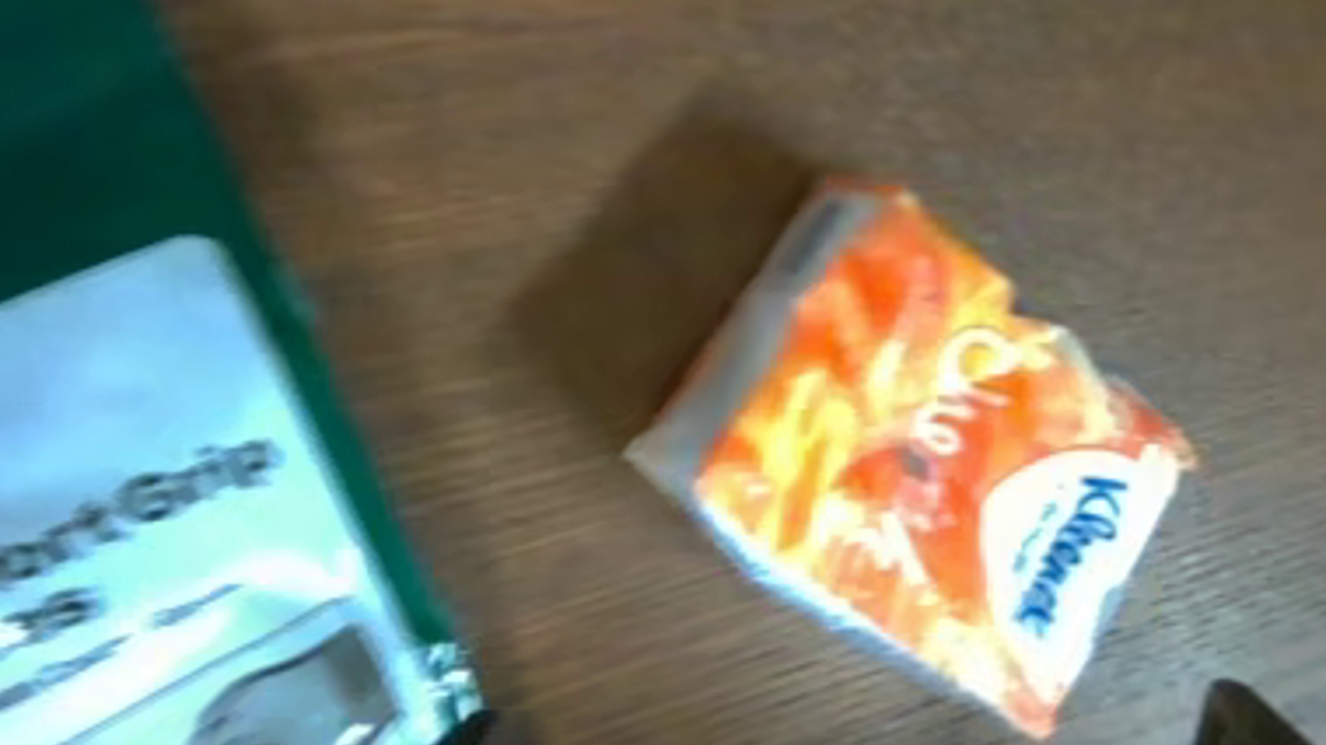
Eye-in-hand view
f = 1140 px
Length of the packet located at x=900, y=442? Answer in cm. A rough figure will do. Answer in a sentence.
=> The longest measurement of the packet located at x=900, y=442 is around 7 cm.
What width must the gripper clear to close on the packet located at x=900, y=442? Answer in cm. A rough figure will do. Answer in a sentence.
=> The width across the packet located at x=900, y=442 works out to 5 cm.
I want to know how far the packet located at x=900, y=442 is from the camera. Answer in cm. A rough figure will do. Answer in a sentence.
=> Looking through the camera, the packet located at x=900, y=442 is about 15 cm away.
